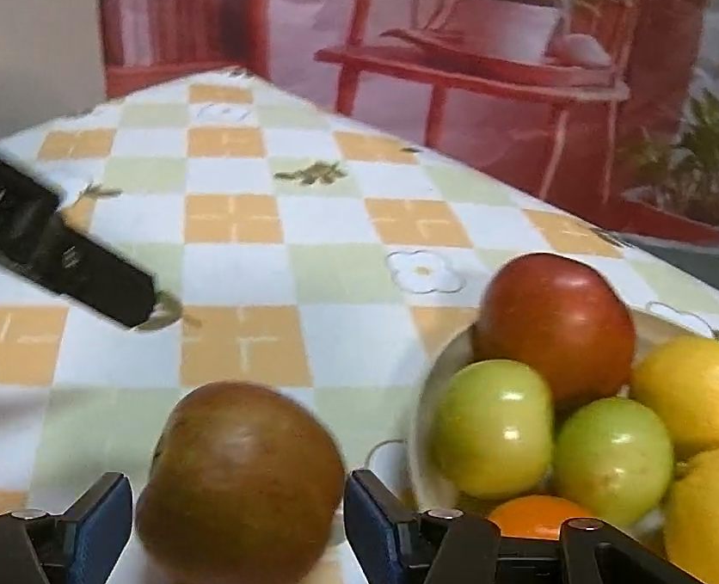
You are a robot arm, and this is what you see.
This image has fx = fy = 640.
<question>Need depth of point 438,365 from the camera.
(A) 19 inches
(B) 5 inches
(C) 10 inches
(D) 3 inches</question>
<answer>C</answer>
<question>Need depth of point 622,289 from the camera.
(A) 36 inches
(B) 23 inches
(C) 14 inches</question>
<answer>C</answer>
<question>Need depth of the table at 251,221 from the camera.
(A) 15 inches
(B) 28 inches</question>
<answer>A</answer>
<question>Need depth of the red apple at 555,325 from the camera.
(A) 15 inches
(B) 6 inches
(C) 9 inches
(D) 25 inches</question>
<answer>C</answer>
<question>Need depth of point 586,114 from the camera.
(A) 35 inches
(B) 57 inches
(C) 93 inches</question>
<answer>A</answer>
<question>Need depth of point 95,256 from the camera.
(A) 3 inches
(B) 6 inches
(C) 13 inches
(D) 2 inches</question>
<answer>B</answer>
